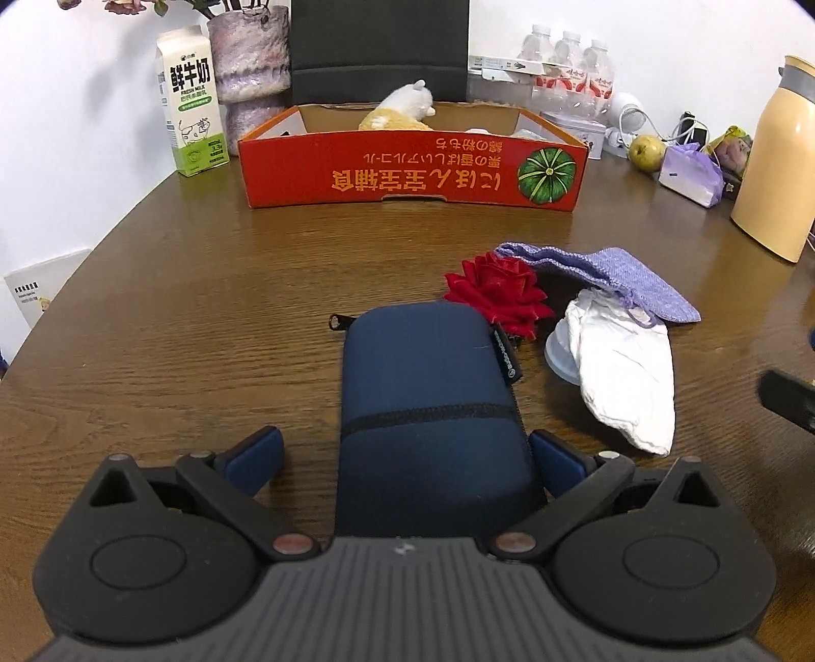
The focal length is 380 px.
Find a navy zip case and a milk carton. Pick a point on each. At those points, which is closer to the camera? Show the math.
Navy zip case: at (428, 397), depth ≈ 13.9 cm
Milk carton: at (190, 102), depth ≈ 38.9 cm
Comparison: 13.9 < 38.9
Closer: navy zip case
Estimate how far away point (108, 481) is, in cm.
6.8
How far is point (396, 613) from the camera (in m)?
0.043
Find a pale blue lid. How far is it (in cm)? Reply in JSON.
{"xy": [558, 351], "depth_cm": 17.7}
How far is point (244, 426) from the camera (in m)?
0.161
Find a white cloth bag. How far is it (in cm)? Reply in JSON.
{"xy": [621, 371], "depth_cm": 15.0}
